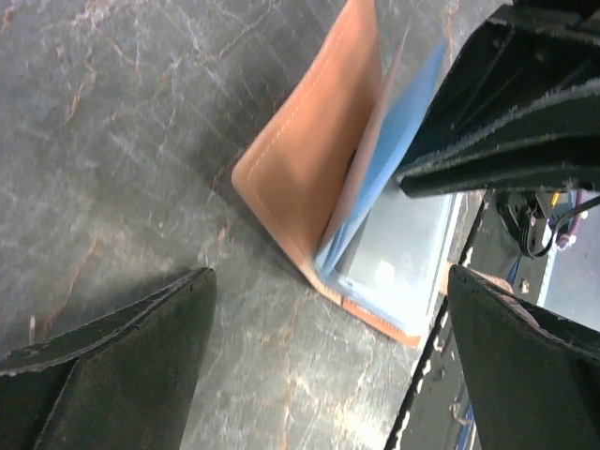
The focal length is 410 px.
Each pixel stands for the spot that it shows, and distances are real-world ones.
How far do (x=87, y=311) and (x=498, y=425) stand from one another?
4.85 inches

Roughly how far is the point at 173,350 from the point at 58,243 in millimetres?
50

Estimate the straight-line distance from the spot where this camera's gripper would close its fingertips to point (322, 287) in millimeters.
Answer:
40

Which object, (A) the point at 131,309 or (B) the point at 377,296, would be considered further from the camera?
(B) the point at 377,296

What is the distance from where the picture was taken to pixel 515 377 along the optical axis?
0.291 feet

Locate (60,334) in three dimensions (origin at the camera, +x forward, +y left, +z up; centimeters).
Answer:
(12.6, 7.1, -3.3)

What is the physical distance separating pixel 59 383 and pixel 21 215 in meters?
0.075

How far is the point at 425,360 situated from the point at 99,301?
0.598 feet

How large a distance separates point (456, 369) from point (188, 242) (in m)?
0.196

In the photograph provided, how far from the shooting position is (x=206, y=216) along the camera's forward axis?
0.159 meters

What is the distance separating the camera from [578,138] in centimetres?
14.1

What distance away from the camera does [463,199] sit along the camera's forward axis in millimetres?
280

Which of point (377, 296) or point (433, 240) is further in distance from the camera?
point (433, 240)

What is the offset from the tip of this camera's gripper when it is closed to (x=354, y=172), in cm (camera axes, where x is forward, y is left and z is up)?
(1.7, -1.2, 4.0)

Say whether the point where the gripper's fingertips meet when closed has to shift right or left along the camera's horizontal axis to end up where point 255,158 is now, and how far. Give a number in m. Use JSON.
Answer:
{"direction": "left", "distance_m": 0.024}

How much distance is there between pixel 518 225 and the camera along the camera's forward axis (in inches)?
12.44

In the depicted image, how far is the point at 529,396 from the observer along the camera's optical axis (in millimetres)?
83

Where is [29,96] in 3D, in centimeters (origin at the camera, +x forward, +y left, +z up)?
(12.7, 8.0, 3.8)

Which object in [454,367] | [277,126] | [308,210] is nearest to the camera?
[277,126]

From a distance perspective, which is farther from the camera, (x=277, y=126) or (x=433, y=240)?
(x=433, y=240)

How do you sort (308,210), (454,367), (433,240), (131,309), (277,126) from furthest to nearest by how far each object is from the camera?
(454,367), (433,240), (308,210), (277,126), (131,309)

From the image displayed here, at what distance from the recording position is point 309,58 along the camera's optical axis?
0.199 meters

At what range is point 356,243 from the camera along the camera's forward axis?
0.190 metres

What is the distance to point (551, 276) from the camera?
0.369 metres

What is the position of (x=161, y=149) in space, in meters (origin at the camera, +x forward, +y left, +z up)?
(0.150, 0.049, 0.027)

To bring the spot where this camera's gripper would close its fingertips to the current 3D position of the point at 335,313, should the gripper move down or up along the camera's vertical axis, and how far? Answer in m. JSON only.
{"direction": "down", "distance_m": 0.024}

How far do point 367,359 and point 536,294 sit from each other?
0.216 m
